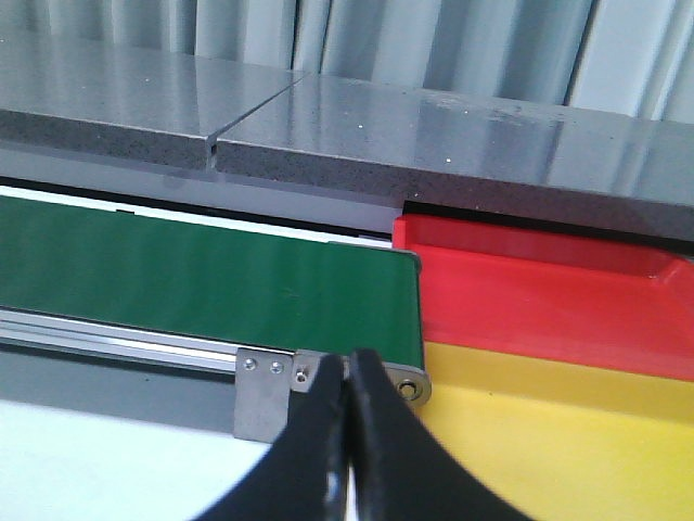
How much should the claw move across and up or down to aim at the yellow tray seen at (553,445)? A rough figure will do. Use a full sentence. The in-plane displacement between the gripper axis and the yellow tray seen at (553,445) amounts to 5 inches right and 7 inches down.
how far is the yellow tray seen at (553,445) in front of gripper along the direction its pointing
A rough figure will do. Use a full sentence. The forward distance from the fingertips along the gripper's axis to the yellow tray seen at (553,445) is 8 inches.
